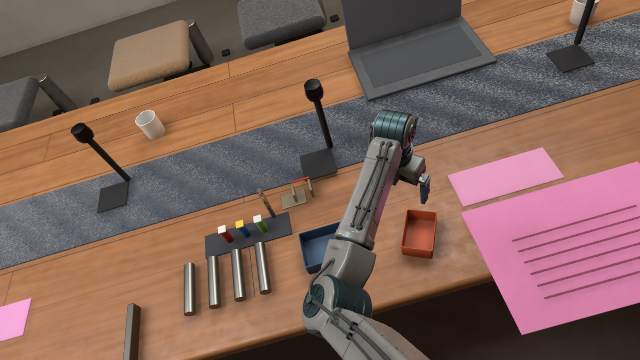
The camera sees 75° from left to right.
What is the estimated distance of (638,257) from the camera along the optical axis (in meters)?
1.104

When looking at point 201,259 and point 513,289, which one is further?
point 201,259

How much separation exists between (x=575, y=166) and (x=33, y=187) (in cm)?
206.1

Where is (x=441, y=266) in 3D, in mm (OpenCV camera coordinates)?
(350, 249, 1207)

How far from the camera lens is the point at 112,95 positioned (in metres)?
3.339

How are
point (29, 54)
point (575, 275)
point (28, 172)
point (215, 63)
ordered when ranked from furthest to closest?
point (29, 54)
point (215, 63)
point (28, 172)
point (575, 275)

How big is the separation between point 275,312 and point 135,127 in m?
1.125

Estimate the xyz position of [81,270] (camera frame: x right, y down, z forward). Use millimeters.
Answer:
(-835, 317, 1467)

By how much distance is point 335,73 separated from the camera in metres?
1.794

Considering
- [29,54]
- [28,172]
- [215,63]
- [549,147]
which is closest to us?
[549,147]

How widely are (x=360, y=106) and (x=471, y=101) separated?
410mm

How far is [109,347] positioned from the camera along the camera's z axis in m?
1.276

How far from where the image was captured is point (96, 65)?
3652 mm

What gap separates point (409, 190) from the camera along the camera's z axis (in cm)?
137.7

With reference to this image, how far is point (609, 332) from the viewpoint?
1.671 m

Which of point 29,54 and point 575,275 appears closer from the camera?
point 575,275

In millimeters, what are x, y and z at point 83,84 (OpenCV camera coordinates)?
(-1985, -802, 3520)

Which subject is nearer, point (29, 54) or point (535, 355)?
point (535, 355)

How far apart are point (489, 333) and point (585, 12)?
50.54 inches

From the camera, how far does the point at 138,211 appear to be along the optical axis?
1562 mm

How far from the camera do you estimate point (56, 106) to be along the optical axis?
341.4cm

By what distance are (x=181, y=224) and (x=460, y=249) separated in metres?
0.944

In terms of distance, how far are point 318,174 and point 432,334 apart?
2.967ft
